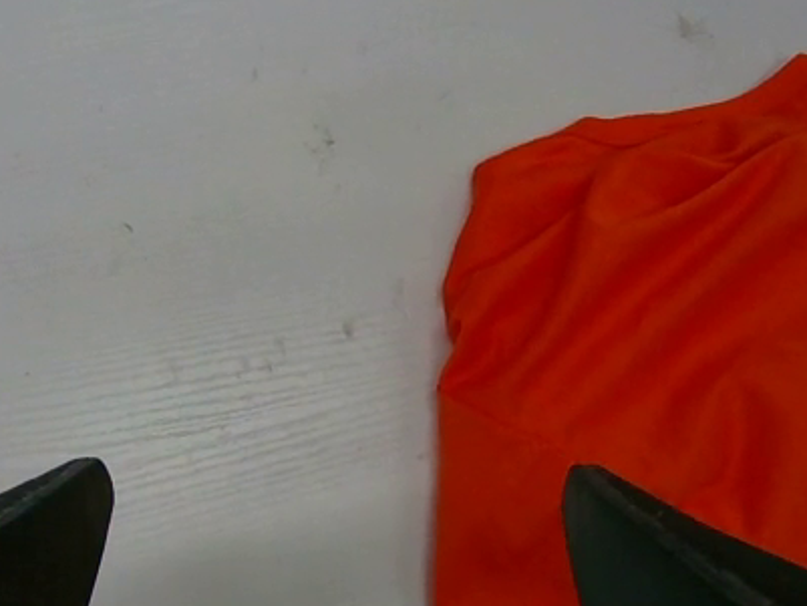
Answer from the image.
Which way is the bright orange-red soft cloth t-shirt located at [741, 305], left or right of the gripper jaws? right
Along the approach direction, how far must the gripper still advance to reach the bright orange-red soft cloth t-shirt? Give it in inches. 6.0
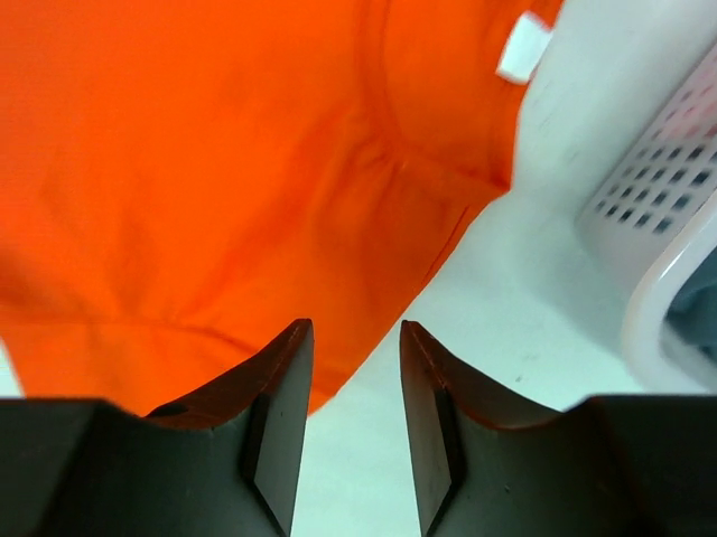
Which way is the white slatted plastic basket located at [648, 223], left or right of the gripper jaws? right
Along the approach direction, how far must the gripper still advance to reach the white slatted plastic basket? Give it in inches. 1.9
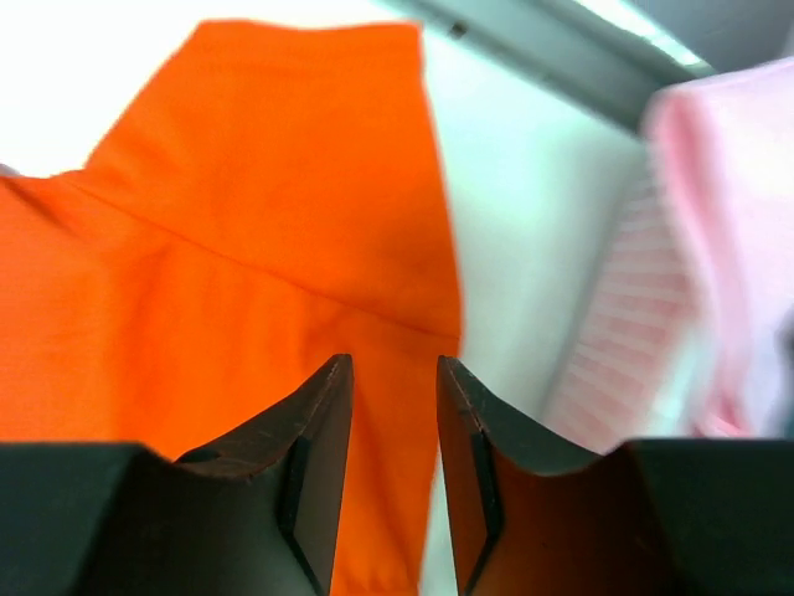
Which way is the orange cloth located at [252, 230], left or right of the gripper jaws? left
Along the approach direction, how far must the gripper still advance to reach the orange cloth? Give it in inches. 2.9
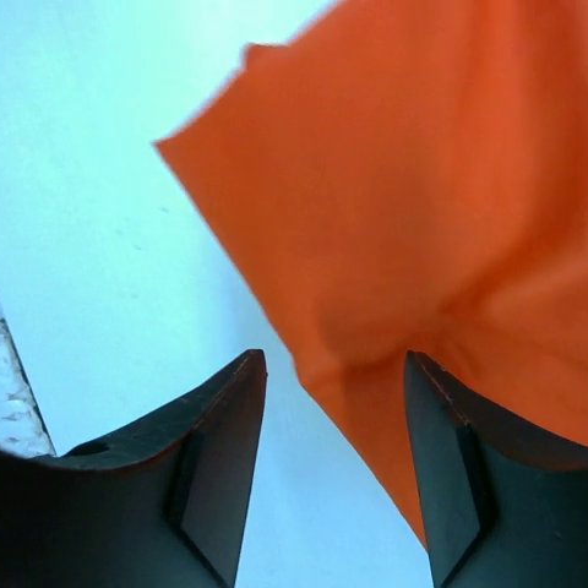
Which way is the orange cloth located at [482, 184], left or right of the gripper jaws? right
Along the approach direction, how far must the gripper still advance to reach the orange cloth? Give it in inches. 2.7
